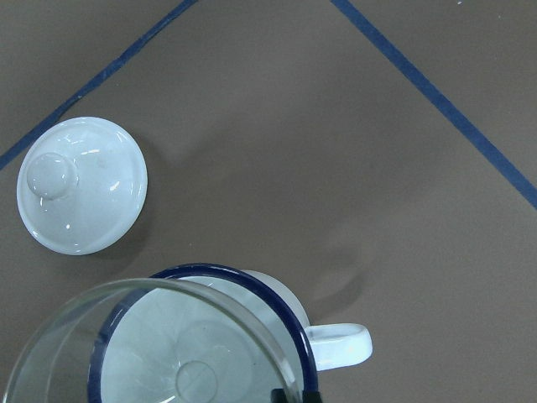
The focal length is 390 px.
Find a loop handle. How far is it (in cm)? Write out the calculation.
Location: (340, 344)
Opposite edges: (337, 324), (344, 367)
Size in pixels = sqrt((344 - 337)**2 + (367 - 324)**2) = 44 px
Physical size ~ 2.4 cm
Depth = focal length * physical size / size in pixels = 390 * 2.4 / 44 = 21.3 cm
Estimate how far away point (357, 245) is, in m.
0.272
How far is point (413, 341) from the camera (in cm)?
25.7
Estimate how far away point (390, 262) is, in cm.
26.7
